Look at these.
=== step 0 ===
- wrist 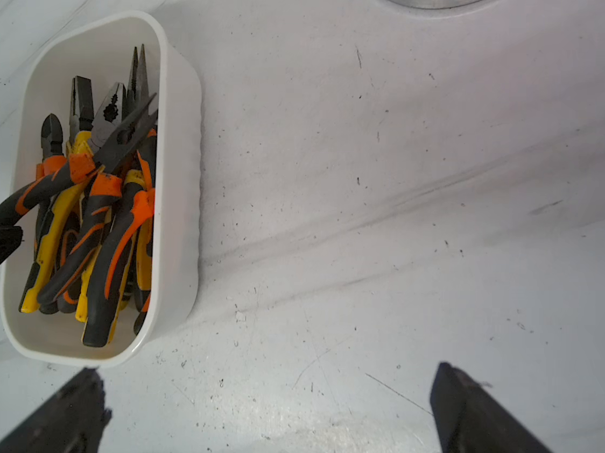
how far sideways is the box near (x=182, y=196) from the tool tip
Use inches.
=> Left: 2.6 inches.
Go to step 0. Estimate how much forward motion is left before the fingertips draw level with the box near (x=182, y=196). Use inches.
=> 6.7 inches.
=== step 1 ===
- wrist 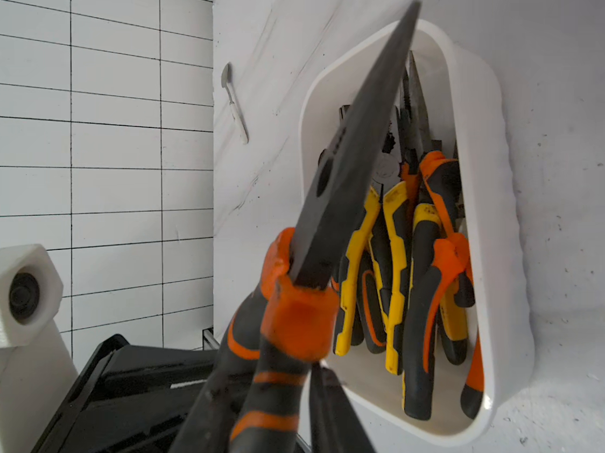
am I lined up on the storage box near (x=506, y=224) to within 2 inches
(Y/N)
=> N.
